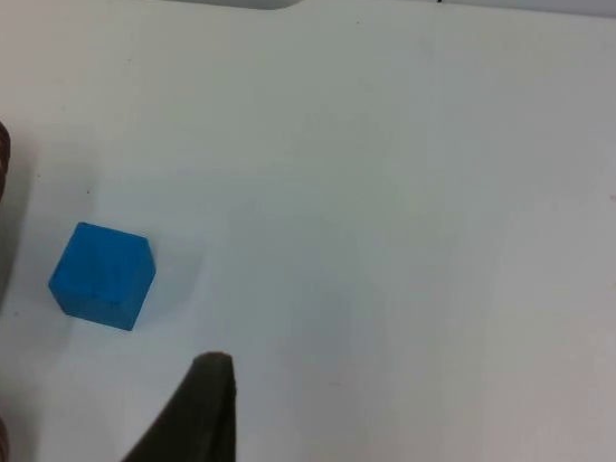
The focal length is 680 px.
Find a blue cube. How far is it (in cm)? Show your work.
Location: (102, 274)
Endpoints: (59, 260), (148, 290)
Size in pixels = √((148 - 59)² + (290 - 260)²) = 94 px
Physical size ≈ 6.4 cm
Distance from the camera = focal length · physical size / size in pixels = 680 · 6.4 / 94 = 46.3 cm
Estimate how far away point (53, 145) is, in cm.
54.6
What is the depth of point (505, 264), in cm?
49.8
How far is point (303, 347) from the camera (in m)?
0.461
